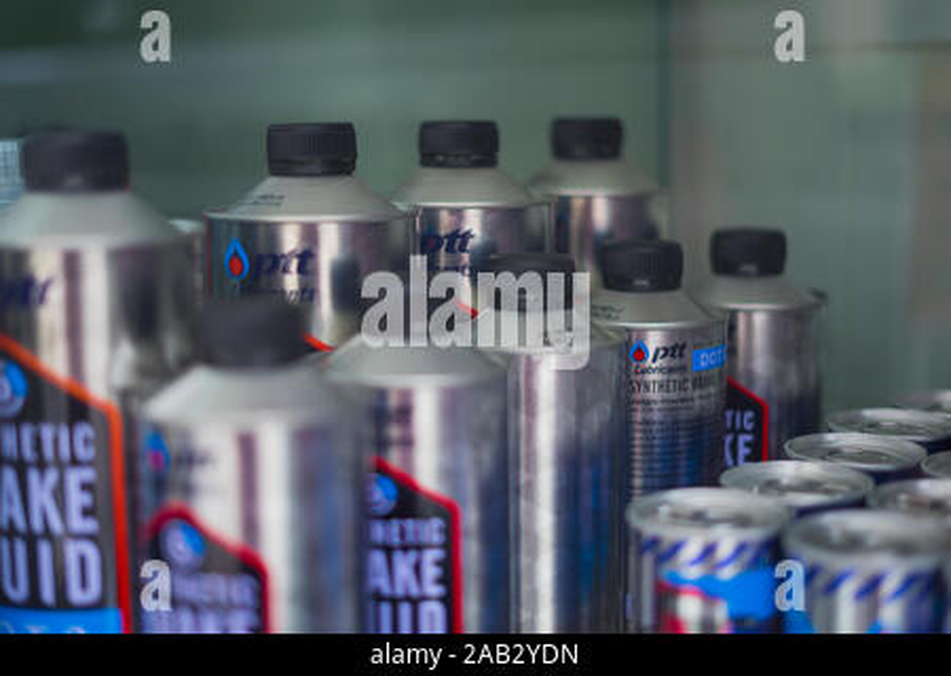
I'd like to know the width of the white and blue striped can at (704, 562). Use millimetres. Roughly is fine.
52
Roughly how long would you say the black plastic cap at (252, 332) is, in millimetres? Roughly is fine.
34
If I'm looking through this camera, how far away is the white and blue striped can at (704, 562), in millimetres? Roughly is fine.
692
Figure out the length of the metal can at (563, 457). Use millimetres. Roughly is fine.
145
